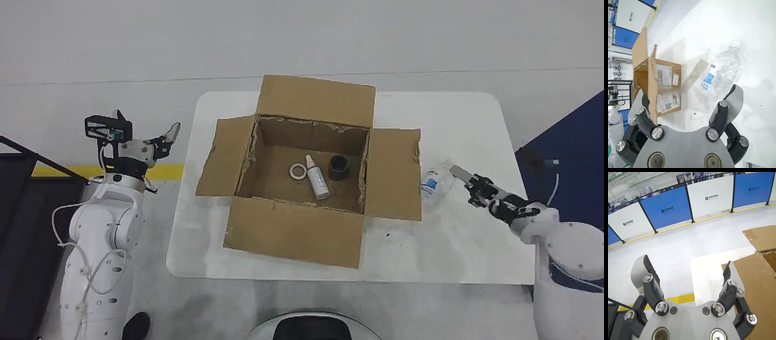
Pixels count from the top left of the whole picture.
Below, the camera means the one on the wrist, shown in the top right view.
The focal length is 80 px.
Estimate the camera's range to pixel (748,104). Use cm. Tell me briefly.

The distance from the camera to pixel (748,104) is 20.8 centimetres.

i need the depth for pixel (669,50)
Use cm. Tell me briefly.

The z-distance from the camera to pixel (669,50) is 47.2 centimetres.

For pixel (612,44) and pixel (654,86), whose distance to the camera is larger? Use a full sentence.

In terms of distance to the camera, between pixel (612,44) and pixel (654,86) the larger belongs to pixel (612,44).

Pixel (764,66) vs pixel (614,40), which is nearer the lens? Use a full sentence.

Between pixel (764,66) and pixel (614,40), the one more in the foreground is pixel (764,66).

